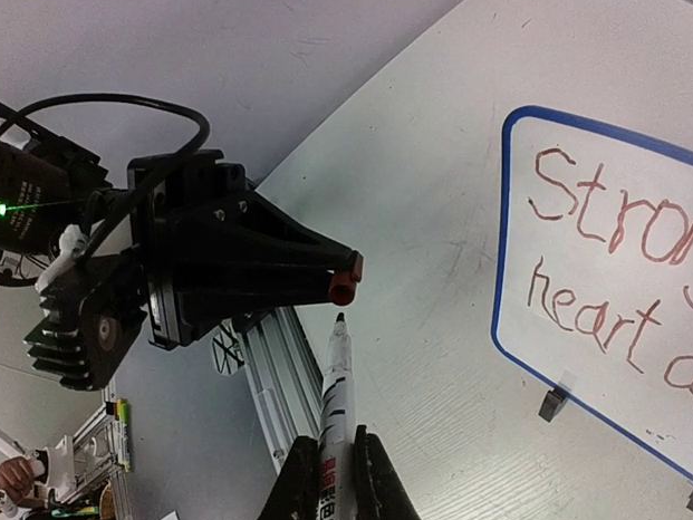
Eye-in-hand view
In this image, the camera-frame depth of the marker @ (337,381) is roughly 11.5 cm.
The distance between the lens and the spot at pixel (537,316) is 25.1 cm.
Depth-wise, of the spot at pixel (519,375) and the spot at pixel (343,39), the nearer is the spot at pixel (519,375).
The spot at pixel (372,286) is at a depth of 44.4 cm.
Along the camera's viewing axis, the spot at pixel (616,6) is 35.8 cm out.
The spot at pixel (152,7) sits 41.3 cm from the camera.
